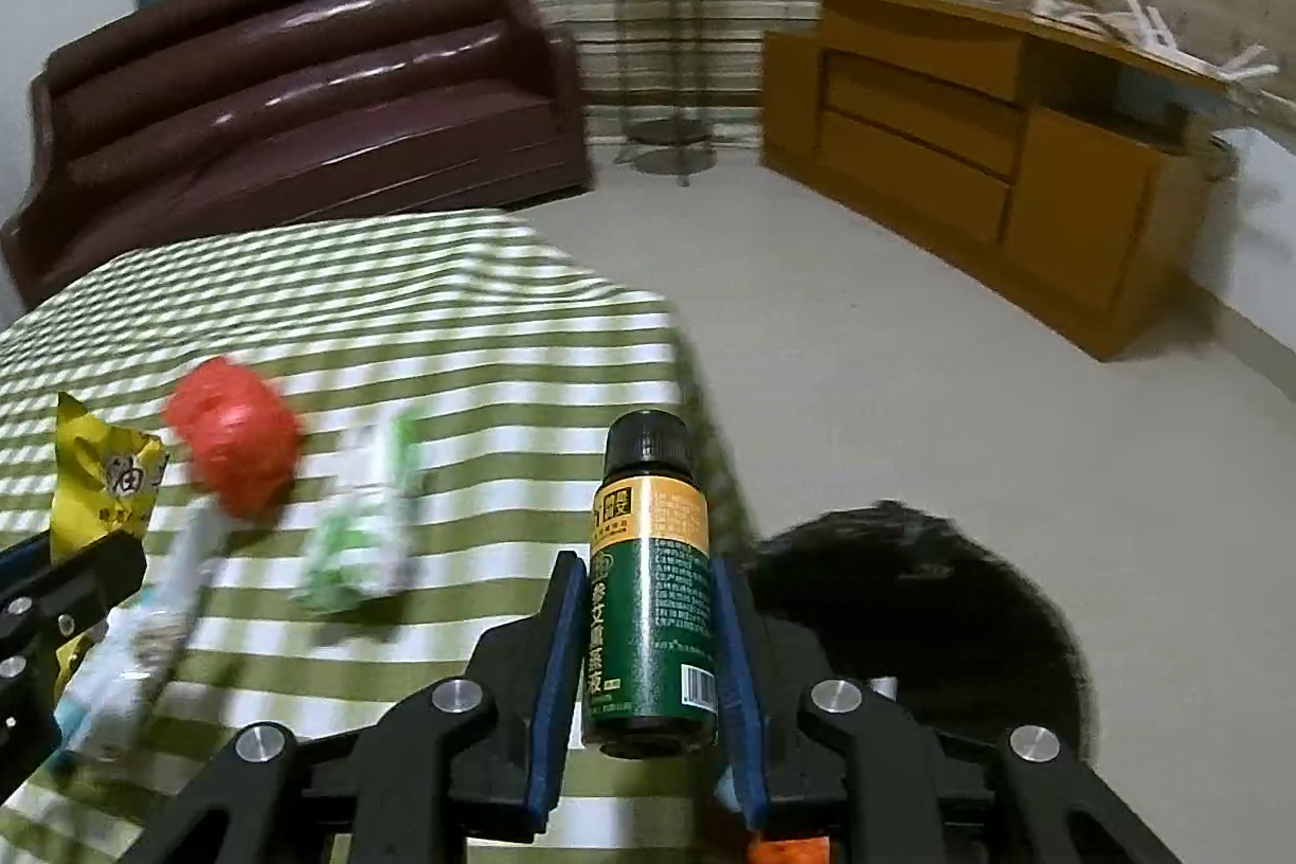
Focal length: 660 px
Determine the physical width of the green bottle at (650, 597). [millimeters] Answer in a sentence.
The green bottle at (650, 597) measures 21 mm across.
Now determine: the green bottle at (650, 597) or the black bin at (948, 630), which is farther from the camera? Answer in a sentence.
Of the pair the green bottle at (650, 597) and the black bin at (948, 630), the one farther out is the black bin.
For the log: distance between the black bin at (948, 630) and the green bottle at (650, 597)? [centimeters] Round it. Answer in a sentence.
The distance of the black bin at (948, 630) from the green bottle at (650, 597) is about 30 cm.
